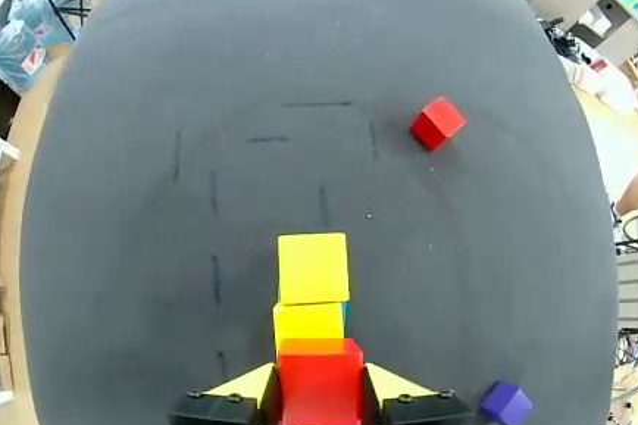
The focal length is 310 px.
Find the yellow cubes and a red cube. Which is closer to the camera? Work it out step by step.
Yellow cubes: pixel (315, 268), depth ≈ 13.6 cm
Red cube: pixel (319, 384), depth ≈ 10.4 cm
Compare the depths: 10.4 < 13.6
Closer: red cube
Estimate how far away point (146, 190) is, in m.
0.22
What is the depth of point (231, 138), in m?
0.23
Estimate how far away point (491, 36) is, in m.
0.28
